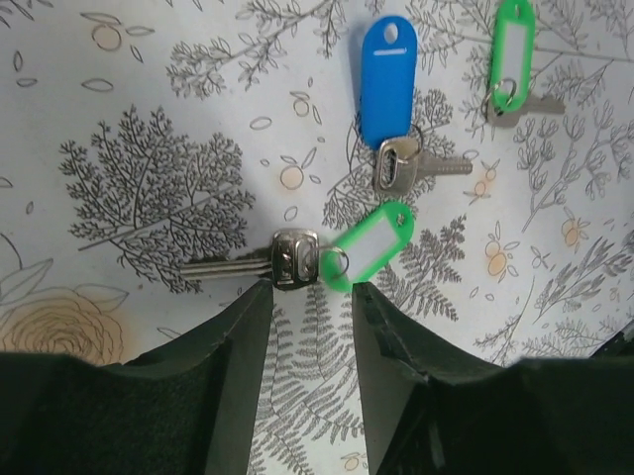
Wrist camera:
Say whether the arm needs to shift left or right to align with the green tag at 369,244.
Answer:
Right
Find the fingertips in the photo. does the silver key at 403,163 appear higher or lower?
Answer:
Higher
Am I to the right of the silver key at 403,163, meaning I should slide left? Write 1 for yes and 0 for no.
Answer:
0
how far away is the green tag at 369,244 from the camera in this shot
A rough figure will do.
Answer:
16 centimeters
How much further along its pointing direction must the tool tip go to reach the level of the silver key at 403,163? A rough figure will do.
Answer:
5 centimeters
